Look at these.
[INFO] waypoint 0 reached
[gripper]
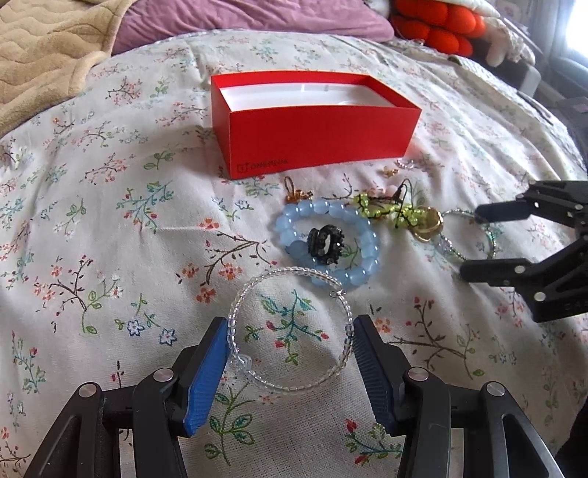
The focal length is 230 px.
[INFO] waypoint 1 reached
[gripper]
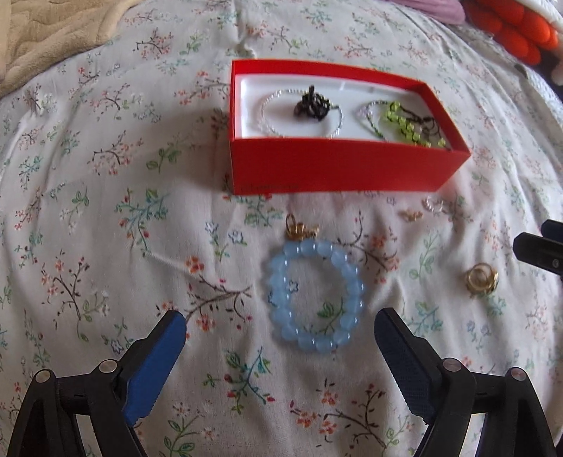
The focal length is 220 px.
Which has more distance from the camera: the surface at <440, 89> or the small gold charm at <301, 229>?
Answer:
The surface at <440, 89>.
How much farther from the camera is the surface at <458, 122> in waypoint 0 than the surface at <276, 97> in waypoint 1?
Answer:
17.4 centimetres.
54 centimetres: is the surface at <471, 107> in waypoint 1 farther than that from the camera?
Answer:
No.
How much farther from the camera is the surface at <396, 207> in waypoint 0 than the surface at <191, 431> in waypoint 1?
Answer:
7.8 centimetres.
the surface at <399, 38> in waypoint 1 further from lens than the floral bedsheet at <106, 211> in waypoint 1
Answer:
Yes.
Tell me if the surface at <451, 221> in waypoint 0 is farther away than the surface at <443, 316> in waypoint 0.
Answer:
Yes.
